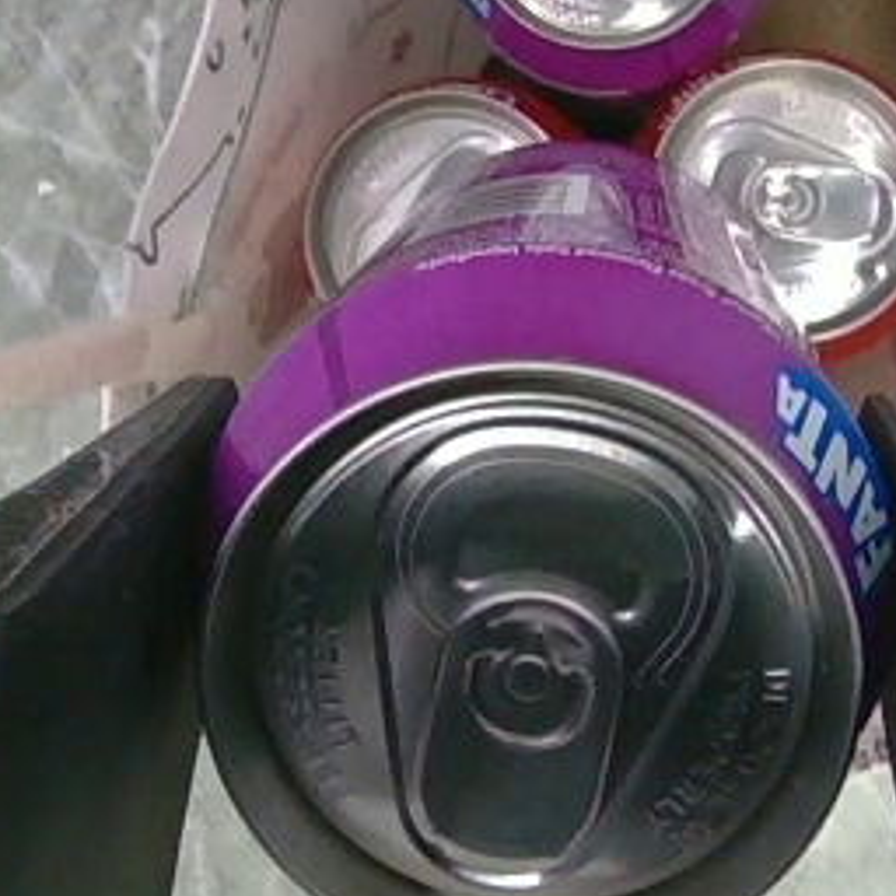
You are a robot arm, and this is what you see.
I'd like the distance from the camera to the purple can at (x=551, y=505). 11.0 centimeters
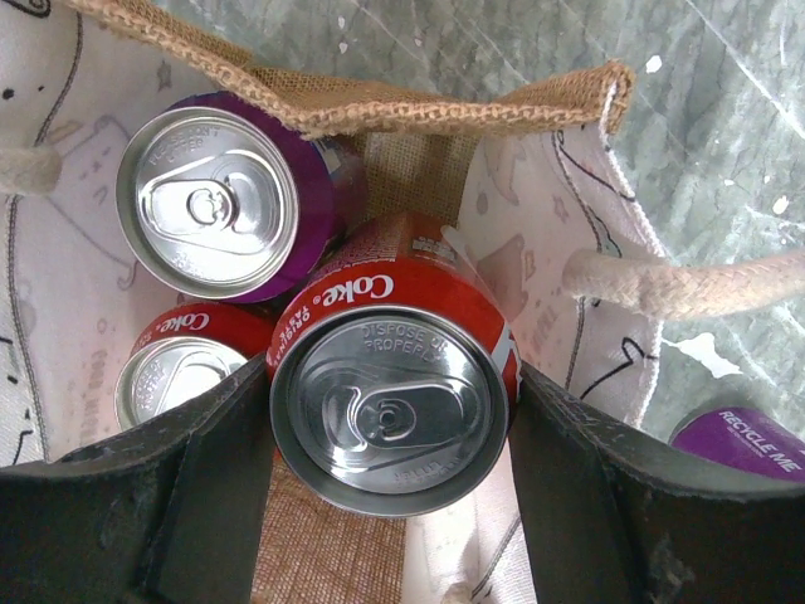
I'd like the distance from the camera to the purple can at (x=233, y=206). 13.9 centimeters
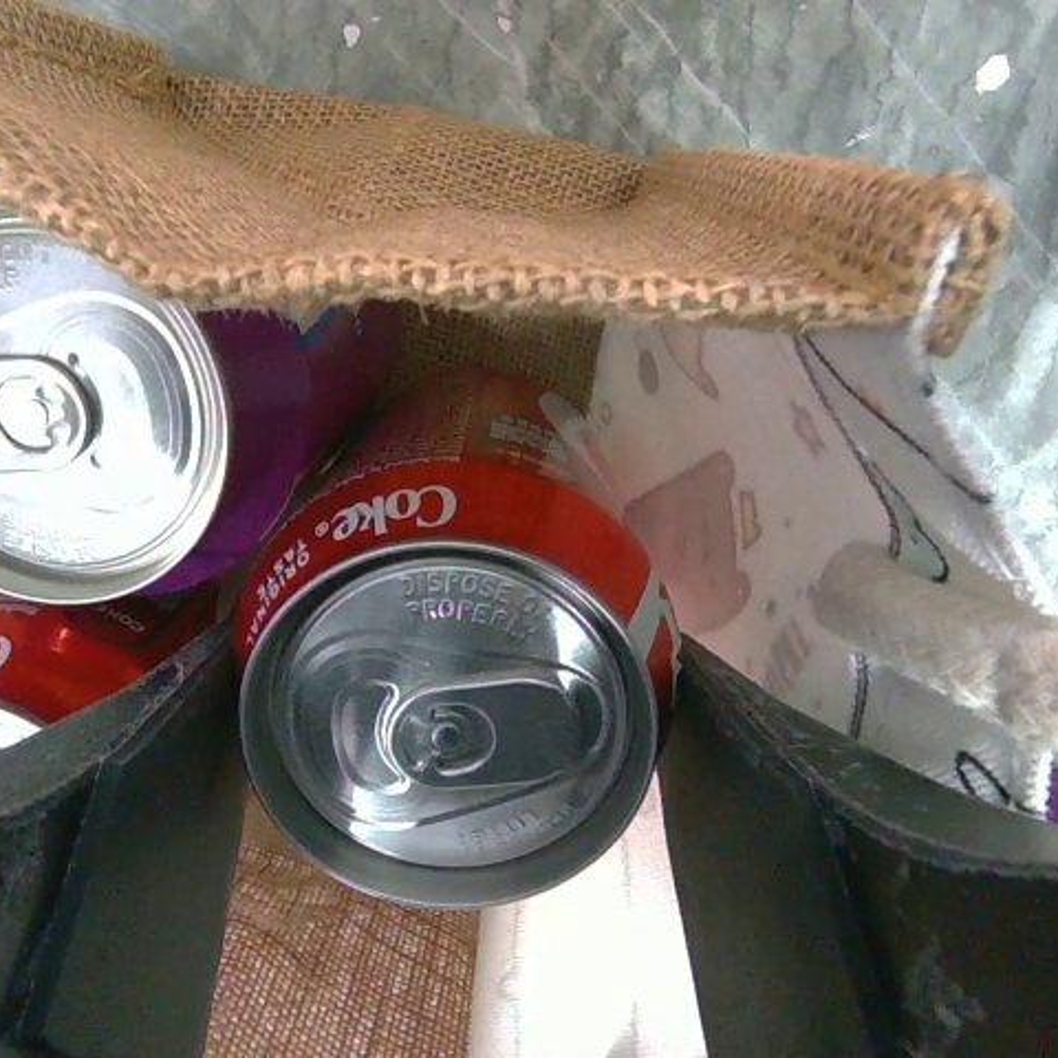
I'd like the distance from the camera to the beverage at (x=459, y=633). 11.1 centimeters
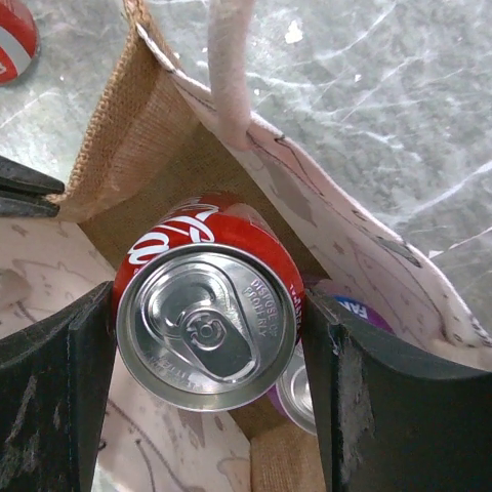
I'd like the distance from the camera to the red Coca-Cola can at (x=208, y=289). 11.9 centimeters
